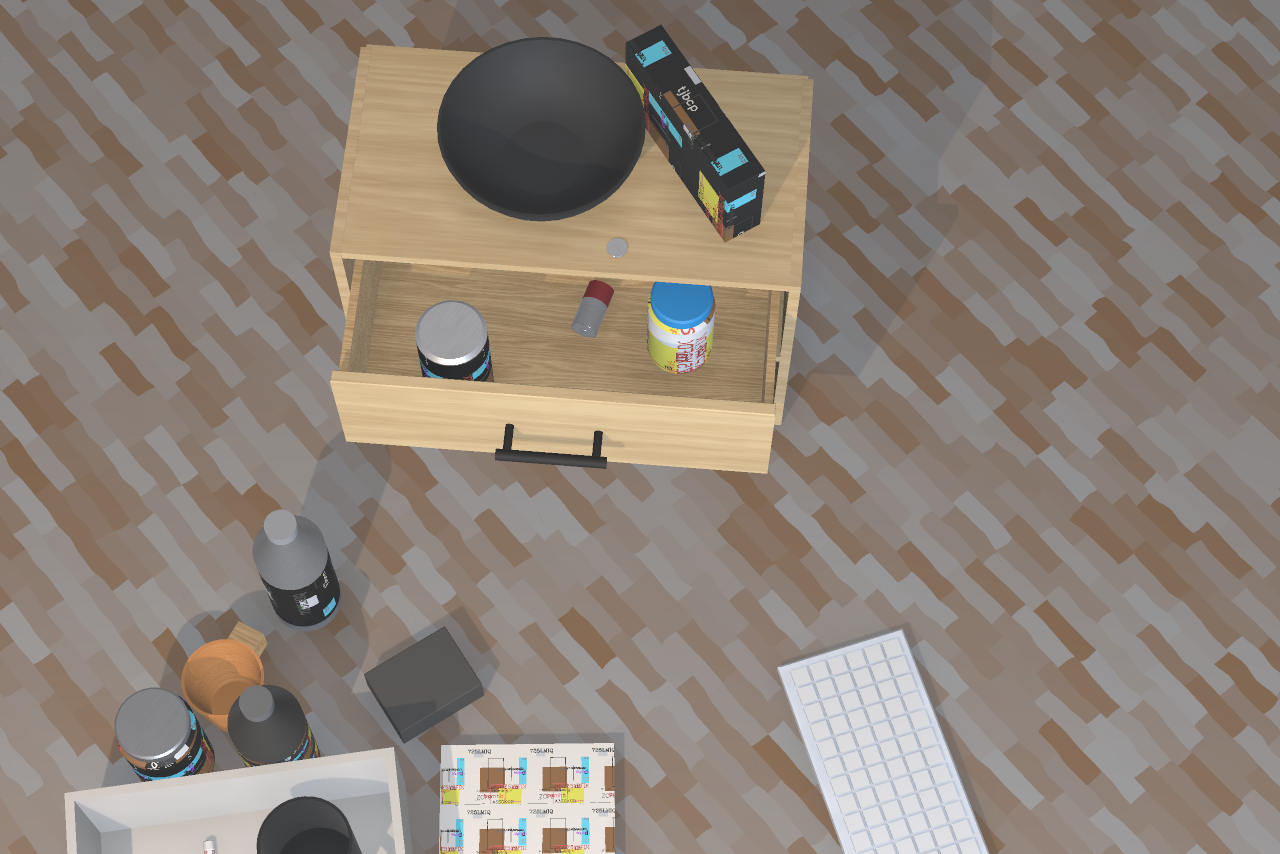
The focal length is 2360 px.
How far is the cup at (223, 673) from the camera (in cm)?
236.0
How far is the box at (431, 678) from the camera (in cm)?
226.3
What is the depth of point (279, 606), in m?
2.281
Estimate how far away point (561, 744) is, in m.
2.268
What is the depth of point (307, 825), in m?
2.234
